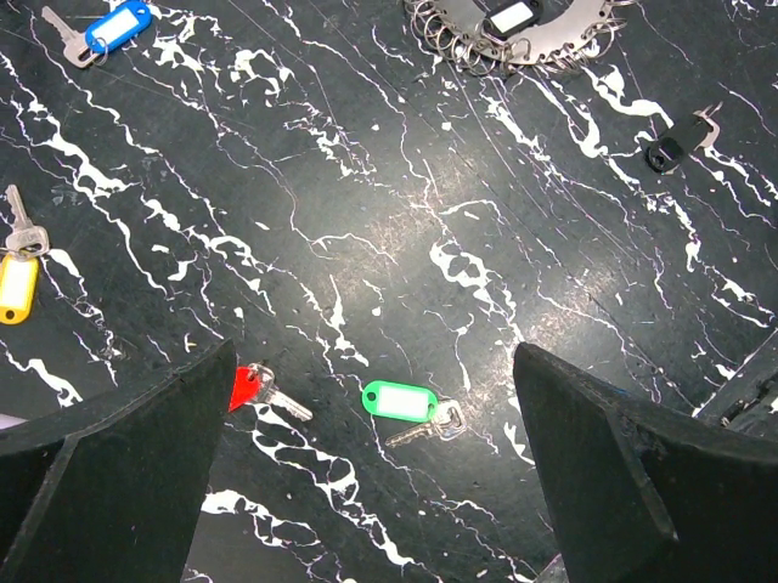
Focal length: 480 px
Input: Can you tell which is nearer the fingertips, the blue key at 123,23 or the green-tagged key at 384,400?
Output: The green-tagged key — that one's closer.
